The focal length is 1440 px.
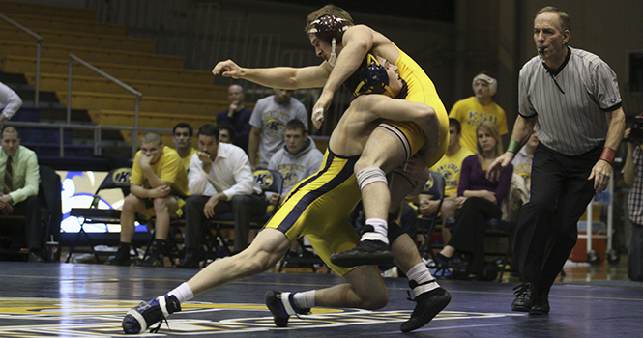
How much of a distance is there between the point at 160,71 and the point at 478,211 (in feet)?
43.9

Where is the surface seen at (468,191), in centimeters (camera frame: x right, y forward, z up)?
(127, 1247, -20)

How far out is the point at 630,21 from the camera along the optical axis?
26484mm

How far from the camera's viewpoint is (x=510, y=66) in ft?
90.5

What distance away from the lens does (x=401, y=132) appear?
5.27 meters

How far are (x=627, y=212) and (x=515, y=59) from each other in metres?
6.20

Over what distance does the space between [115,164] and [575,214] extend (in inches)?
342

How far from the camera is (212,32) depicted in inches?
1067

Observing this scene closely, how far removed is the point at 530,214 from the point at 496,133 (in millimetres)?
5407

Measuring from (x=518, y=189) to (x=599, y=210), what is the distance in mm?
6528

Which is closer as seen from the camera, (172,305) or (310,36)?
(172,305)

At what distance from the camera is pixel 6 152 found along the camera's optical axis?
44.7 ft

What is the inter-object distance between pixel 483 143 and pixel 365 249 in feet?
25.3

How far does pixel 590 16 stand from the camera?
87.5ft

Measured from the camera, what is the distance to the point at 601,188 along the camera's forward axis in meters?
6.53

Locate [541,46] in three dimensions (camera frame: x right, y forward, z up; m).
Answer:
(1.05, 6.88, 0.59)

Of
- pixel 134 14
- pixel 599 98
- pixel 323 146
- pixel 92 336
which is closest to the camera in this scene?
pixel 92 336

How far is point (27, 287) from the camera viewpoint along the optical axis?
8.08 meters

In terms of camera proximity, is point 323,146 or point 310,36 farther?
point 323,146

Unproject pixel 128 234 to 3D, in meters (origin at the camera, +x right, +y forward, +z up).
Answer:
(-1.82, 13.55, -0.62)

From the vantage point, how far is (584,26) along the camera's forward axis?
87.3 feet

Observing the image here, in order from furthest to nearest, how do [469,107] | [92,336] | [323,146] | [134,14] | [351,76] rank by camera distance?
[134,14] → [323,146] → [469,107] → [351,76] → [92,336]

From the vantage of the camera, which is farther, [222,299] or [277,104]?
[277,104]
